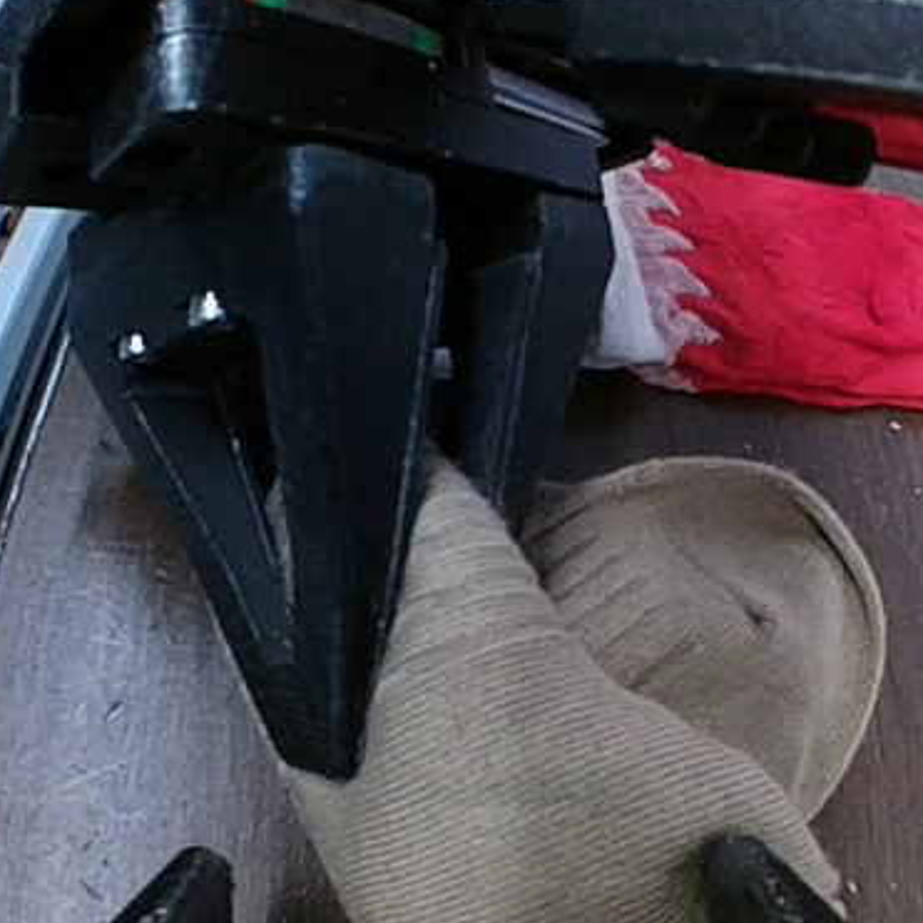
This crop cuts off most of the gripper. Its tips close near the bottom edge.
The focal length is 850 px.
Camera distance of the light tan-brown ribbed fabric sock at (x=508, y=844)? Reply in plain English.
I'd estimate 88mm.
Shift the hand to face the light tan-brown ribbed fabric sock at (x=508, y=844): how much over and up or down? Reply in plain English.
Adjust 4mm to the right and 10mm up.
